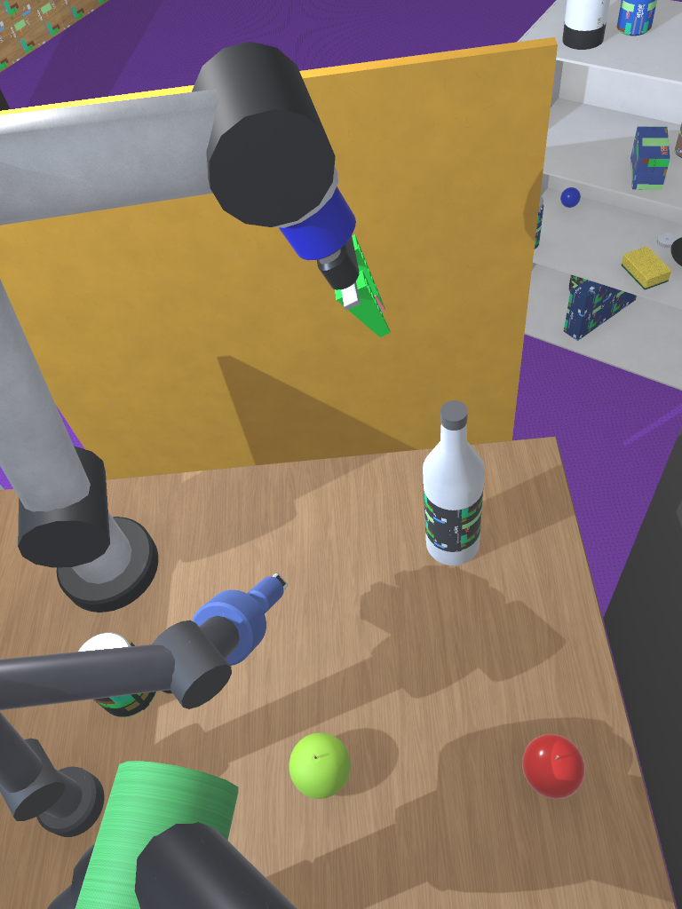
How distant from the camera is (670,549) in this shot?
129.2 centimetres

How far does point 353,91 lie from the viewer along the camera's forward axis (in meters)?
1.027

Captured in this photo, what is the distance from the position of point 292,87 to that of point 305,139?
5.0cm

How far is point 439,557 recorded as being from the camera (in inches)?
41.80

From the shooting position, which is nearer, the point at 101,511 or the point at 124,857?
the point at 124,857

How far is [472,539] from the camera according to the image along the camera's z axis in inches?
40.36

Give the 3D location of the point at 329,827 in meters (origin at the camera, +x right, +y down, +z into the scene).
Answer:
(-0.013, 0.438, 0.891)

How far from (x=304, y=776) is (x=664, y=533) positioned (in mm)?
781

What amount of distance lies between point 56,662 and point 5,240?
79.0 centimetres

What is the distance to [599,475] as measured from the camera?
2012 millimetres

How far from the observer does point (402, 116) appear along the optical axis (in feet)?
3.473

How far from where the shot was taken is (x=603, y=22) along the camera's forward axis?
162.0cm

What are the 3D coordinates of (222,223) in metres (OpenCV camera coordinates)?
(-0.186, -0.363, 1.191)

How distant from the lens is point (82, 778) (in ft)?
3.022

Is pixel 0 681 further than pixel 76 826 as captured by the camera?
No

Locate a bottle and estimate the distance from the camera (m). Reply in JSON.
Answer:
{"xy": [453, 491], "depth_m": 0.916}

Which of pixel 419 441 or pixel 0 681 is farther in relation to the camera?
pixel 419 441

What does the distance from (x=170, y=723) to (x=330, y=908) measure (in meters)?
0.296
